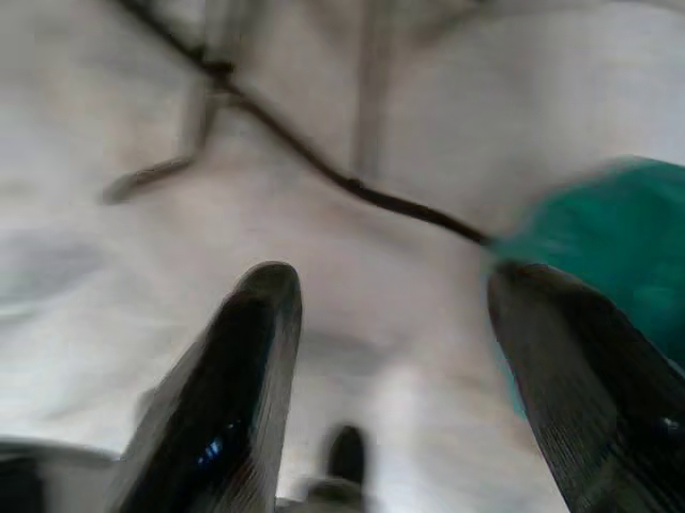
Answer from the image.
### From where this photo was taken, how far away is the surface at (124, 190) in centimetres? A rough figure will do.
77 centimetres

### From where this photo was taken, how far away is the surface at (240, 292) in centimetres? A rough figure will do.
8 centimetres

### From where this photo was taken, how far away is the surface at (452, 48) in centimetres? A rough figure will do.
83 centimetres

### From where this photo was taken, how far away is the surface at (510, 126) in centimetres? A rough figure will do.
80 centimetres

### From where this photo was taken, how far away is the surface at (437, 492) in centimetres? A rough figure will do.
57 centimetres

